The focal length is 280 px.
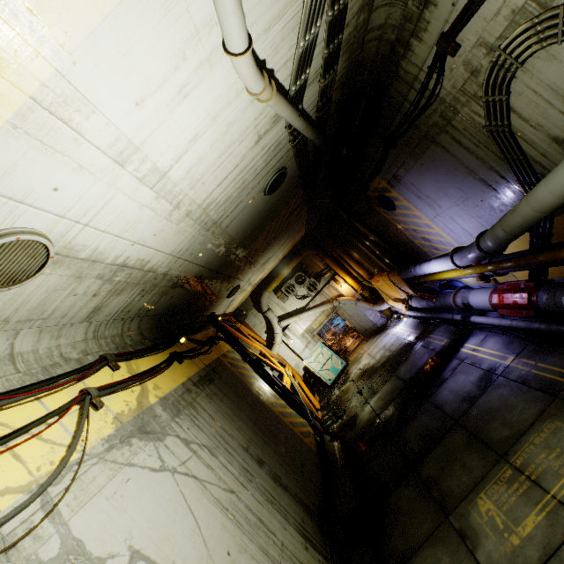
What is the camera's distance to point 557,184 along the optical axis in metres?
4.02

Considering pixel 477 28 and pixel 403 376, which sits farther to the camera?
pixel 403 376

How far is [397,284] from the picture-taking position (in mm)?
13180

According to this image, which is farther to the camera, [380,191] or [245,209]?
[380,191]

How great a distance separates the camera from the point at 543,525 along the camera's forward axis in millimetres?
4000

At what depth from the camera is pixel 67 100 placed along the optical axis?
7.47ft

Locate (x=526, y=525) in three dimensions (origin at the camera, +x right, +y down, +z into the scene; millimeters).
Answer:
(3604, 3591, 4156)

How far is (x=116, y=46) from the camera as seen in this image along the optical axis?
2268 mm

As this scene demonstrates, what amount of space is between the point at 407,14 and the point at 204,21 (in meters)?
4.27

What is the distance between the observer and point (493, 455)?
5.37m

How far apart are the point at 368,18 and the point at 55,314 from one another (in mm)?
7091

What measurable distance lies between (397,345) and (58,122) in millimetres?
13378

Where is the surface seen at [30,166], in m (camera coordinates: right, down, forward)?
(-2.16, -0.99, 2.42)

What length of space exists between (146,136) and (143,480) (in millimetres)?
4376

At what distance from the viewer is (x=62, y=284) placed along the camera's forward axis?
3.77m

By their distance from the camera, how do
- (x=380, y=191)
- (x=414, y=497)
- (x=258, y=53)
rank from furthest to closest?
(x=380, y=191) → (x=414, y=497) → (x=258, y=53)

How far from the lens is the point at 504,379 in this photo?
21.3 ft

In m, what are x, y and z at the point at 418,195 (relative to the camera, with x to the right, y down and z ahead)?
(4.24, -2.70, 8.77)

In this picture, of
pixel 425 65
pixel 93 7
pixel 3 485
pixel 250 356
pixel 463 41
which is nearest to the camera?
pixel 93 7

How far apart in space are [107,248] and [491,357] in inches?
354

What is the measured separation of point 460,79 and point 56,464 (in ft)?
27.5

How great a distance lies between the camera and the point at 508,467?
496cm

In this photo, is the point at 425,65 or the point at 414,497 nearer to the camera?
the point at 425,65
